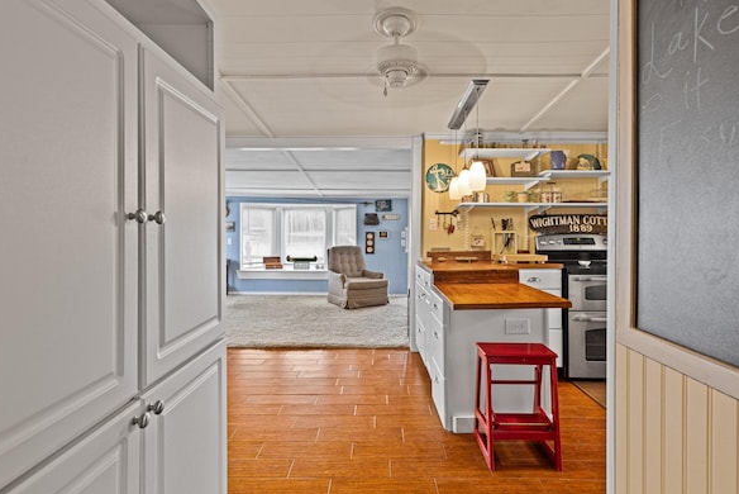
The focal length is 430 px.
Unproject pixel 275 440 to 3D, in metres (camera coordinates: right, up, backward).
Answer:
(-0.57, -1.16, -2.64)

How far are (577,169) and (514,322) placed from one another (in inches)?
101

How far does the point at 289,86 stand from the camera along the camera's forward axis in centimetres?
325

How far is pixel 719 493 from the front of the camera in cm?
77

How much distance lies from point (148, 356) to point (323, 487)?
4.85 feet

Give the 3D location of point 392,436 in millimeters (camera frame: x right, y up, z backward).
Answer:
(145, -1158, -2675)

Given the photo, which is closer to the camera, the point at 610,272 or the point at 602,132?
the point at 610,272

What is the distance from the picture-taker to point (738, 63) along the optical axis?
707mm

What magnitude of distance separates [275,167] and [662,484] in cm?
617

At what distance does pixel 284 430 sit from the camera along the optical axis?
2778 millimetres

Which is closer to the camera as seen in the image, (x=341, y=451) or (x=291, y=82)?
(x=341, y=451)

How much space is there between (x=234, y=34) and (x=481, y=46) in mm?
1417

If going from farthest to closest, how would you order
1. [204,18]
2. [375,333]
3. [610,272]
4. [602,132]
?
[375,333]
[602,132]
[204,18]
[610,272]

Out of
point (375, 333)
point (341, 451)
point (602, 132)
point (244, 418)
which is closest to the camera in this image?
point (341, 451)

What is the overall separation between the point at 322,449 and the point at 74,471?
6.22 ft

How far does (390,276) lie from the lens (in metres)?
9.91

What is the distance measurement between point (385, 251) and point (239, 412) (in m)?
7.07

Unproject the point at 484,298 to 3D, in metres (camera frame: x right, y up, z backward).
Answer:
(0.65, -0.29, -2.45)

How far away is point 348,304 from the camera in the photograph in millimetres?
7619

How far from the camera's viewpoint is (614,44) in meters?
1.09

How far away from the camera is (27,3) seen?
69 cm

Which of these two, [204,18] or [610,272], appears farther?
[204,18]

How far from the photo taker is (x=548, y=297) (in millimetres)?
2518
